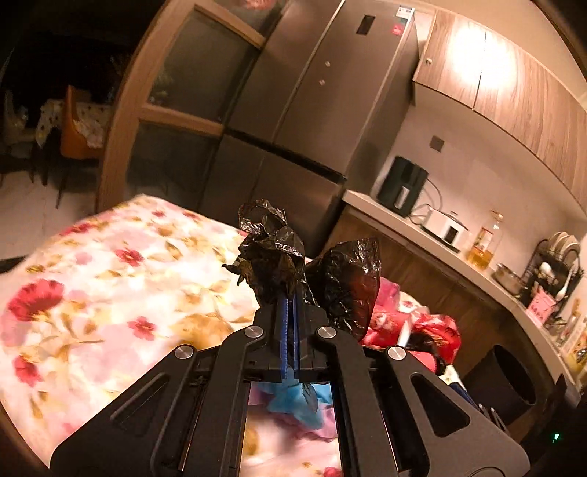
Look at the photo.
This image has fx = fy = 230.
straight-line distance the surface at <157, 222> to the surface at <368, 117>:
30.5 in
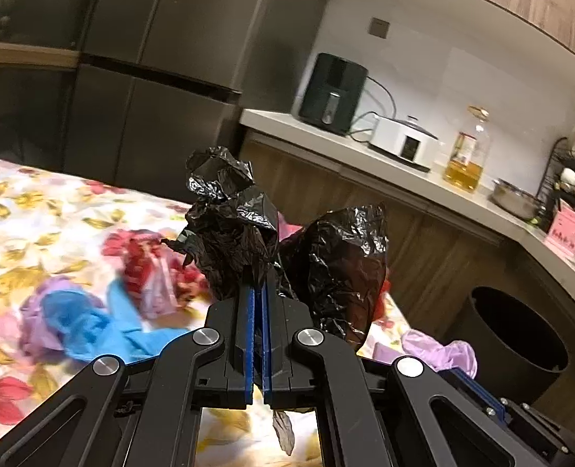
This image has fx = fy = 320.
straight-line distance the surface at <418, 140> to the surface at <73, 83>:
54.1 in
